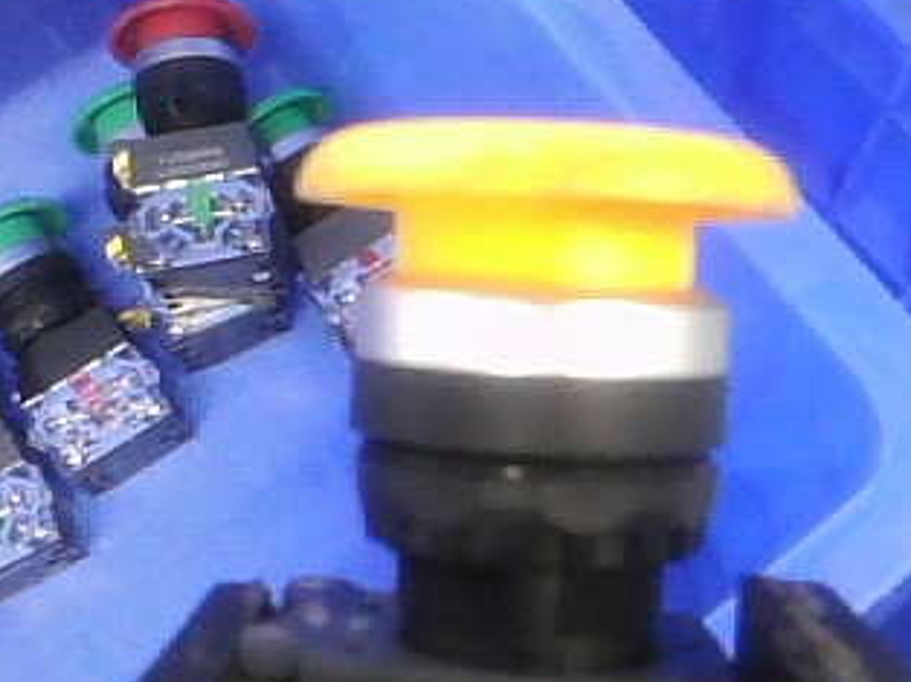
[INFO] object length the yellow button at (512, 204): 0.038 meters.
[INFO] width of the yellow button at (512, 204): 0.012 meters.
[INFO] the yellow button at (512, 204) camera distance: 0.104 meters.
